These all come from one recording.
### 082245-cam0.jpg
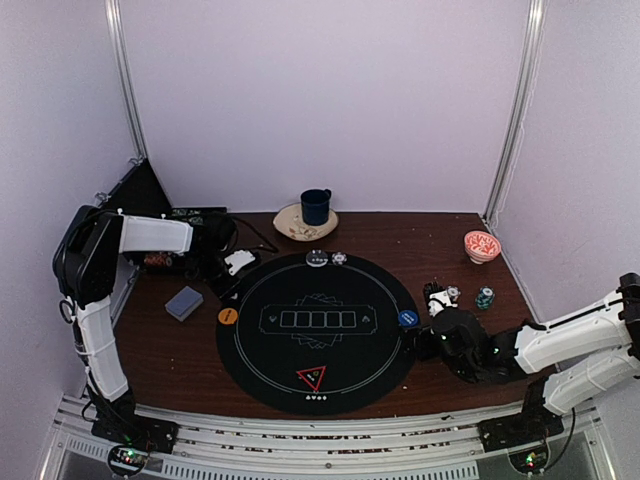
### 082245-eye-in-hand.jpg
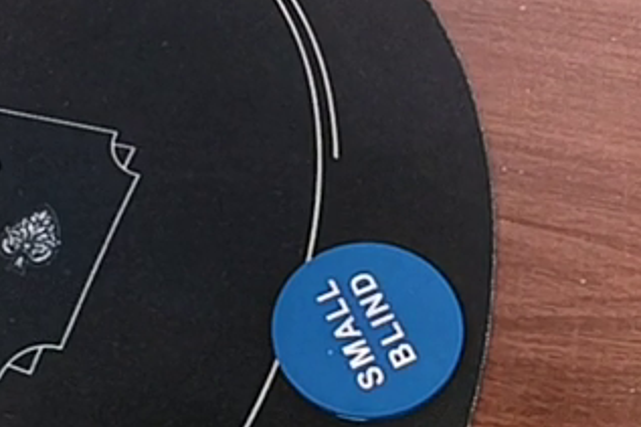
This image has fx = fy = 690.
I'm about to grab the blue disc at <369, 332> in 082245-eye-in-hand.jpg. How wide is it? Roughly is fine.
Around 49 millimetres.
